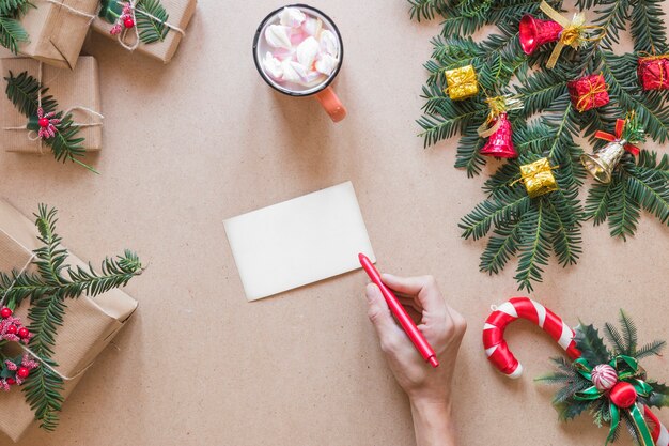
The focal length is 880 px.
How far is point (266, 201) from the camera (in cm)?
91.1
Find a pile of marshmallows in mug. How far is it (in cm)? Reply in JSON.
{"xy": [300, 49], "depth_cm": 84.7}
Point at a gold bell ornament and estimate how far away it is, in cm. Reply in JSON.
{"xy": [613, 148], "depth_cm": 87.6}
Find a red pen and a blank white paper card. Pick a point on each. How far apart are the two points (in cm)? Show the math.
Red pen: pixel (400, 312), depth: about 86.1 cm
Blank white paper card: pixel (298, 241), depth: about 90.9 cm
Gap across the image: about 12.3 cm
Depth gap = 90.9 - 86.1 = 4.8 cm
Distance = sqrt(gap across the image^2 + depth gap^2) = sqrt(12.3^2 + 4.8^2) = 13.2 cm
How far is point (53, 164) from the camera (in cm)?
91.0
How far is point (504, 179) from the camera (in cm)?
89.9
